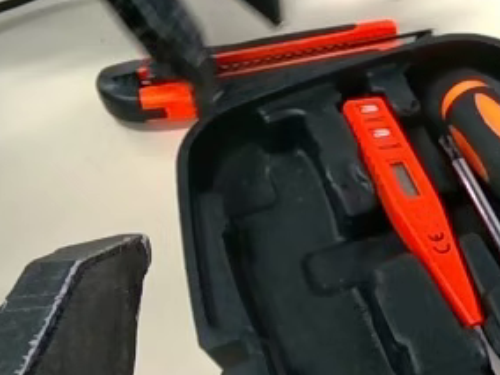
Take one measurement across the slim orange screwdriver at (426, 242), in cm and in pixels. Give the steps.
Actual size ≈ 1.5 cm
Edges: (410, 250), (451, 230)
Size in the image = √((451 − 410)² + (250 − 230)²) = 46 px
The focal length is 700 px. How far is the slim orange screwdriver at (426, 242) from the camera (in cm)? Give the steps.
Distance = focal length × actual size / size in the image = 700 × 1.5 / 46 = 22.8 cm
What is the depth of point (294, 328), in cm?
23.1
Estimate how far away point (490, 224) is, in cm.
23.1
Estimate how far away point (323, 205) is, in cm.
26.1
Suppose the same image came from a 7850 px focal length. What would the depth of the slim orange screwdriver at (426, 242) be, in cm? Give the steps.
Distance = focal length × actual size / size in the image = 7850 × 1.5 / 46 = 256.0 cm
